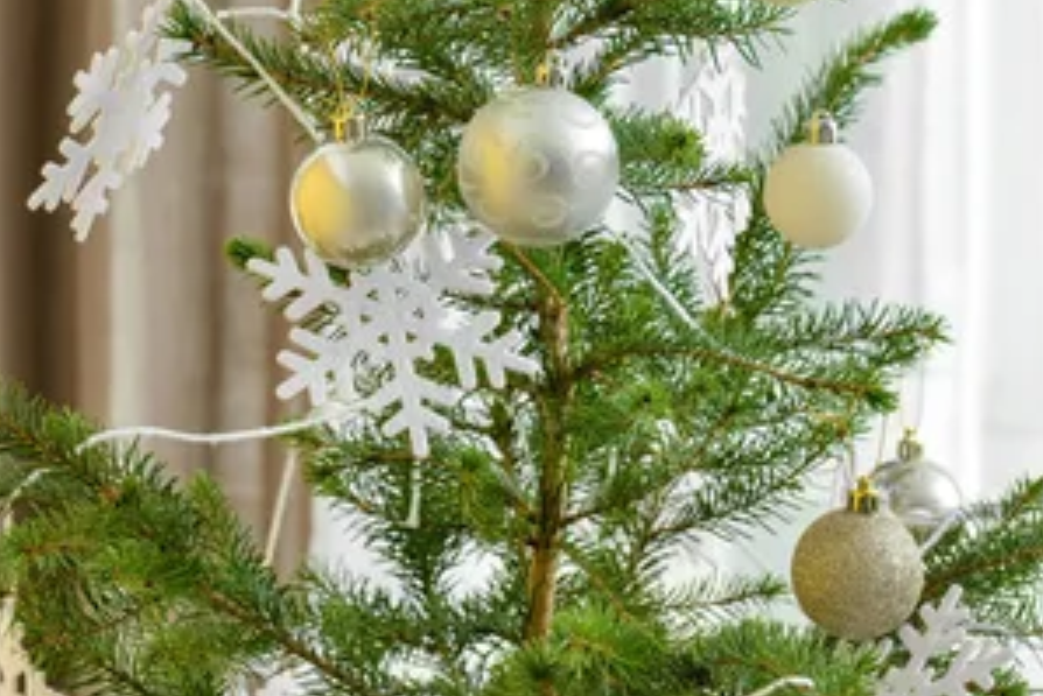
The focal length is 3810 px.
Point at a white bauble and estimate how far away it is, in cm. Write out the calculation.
Location: (537, 166)
Opposite edges: (477, 222), (596, 110)
Size in pixels = sqrt((596 - 477)^2 + (222 - 110)^2) = 163 px
Actual size: about 5.9 cm
Distance from the camera = focal length * actual size / size in pixels = 3810 * 5.9 / 163 = 137.9 cm
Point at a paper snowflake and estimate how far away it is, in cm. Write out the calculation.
Location: (393, 330)
Opposite edges: (292, 330), (512, 337)
Size in pixels = sqrt((512 - 292)^2 + (337 - 330)^2) = 220 px
Actual size: about 8.6 cm
Distance from the camera = focal length * actual size / size in pixels = 3810 * 8.6 / 220 = 148.9 cm
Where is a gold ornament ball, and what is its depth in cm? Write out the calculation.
Location: (859, 571)
Opposite edges: (852, 494), (862, 638)
Size in pixels = sqrt((862 - 852)^2 + (638 - 494)^2) = 144 px
Actual size: about 5.4 cm
Distance from the camera = focal length * actual size / size in pixels = 3810 * 5.4 / 144 = 142.9 cm
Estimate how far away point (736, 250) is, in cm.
163.9
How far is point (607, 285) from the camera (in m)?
1.53
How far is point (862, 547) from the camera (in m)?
1.44
